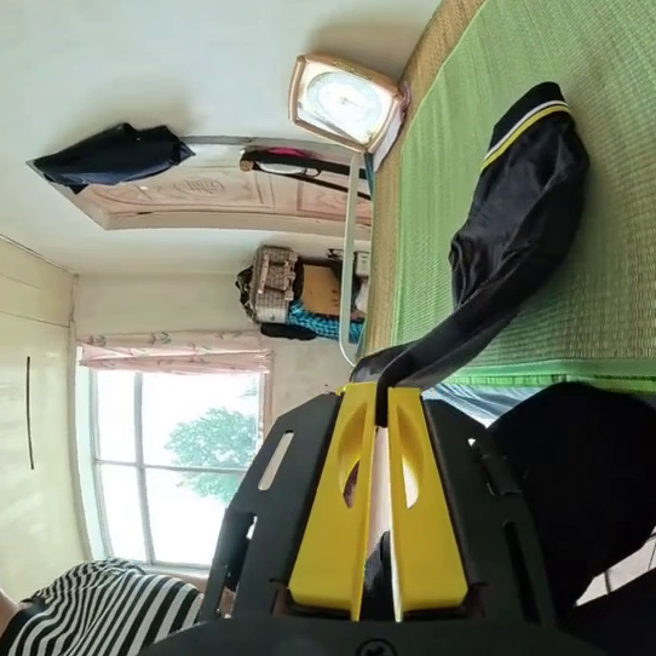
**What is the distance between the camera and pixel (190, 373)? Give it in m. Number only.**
3.5

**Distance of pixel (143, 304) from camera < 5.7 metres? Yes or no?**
Yes

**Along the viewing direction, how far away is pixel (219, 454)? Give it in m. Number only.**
3.6

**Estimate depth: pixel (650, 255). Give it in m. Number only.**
0.2

